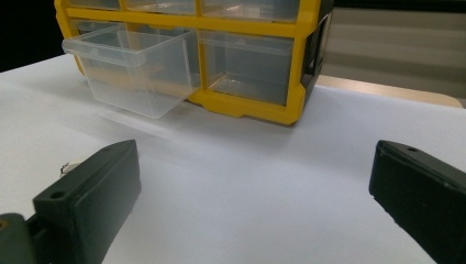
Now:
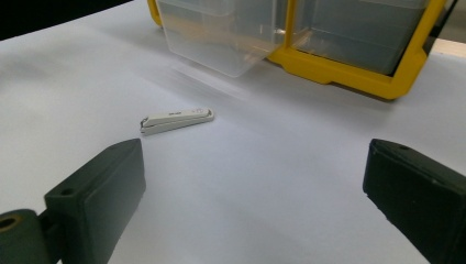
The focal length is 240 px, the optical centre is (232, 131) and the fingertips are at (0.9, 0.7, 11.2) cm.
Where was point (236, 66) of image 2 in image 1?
[157, 108]
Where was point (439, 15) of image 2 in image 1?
[304, 60]
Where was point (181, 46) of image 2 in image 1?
[107, 95]
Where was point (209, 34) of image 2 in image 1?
[134, 83]
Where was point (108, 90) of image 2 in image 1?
[27, 142]
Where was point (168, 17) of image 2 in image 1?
[95, 69]
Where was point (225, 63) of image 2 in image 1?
[147, 106]
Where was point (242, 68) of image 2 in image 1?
[163, 110]
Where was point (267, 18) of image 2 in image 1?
[181, 66]
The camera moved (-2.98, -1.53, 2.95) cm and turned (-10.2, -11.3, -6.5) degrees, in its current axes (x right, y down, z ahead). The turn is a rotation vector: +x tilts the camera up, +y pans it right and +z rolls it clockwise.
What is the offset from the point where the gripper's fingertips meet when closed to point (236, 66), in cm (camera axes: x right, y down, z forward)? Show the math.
Same point in image 1: (157, 108)
Lens distortion: small
Corrected for the turn = (157, 108) rotated by (10.2, 11.3, 6.5) degrees = (210, 60)
Shift in x = 210 - 236 = -26 px
Pixels from centre = 210 - 232 = -22 px
Depth = (focal length * move right - pixels from centre * move ahead) / shift = (240 * (-2.98) - (-22) * 2.95) / (-26) = (-715.2 - (-64.9)) / (-26) = -650.3 / (-26) = 25.0 cm
Right of the camera = (x - centre x) * depth / focal length = (236 - 232) * 25.0 / 240 = 0.4 cm
Down from the camera = (y - centre y) * depth / focal length = (66 - 131) * 25.0 / 240 = -6.8 cm
From the fingertips = (right, down, depth) - fingertips = (0.4, -6.8, 25.0) - (0.9, 0.7, 11.2) = (-0.5, -7.5, 13.8) cm
Between the fingers? no
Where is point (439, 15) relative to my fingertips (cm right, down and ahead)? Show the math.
Same point in image 1: (304, 60)
Lens distortion: small
Corrected for the turn = (304, 60) rotated by (10.2, 11.3, 6.5) degrees = (379, 14)
Shift in x = 379 - 439 = -60 px
Pixels from centre = 379 - 232 = 147 px
Depth = (focal length * move right - pixels from centre * move ahead) / shift = (240 * (-2.98) - 147 * 2.95) / (-60) = (-715.2 - 433.65) / (-60) = -1148.85 / (-60) = 19.1 cm
Right of the camera = (x - centre x) * depth / focal length = (439 - 232) * 19.1 / 240 = 16.5 cm
Down from the camera = (y - centre y) * depth / focal length = (15 - 131) * 19.1 / 240 = -9.2 cm
From the fingertips = (right, down, depth) - fingertips = (16.5, -9.2, 19.1) - (0.9, 0.7, 11.2) = (15.6, -9.9, 7.9) cm
Between the fingers? no
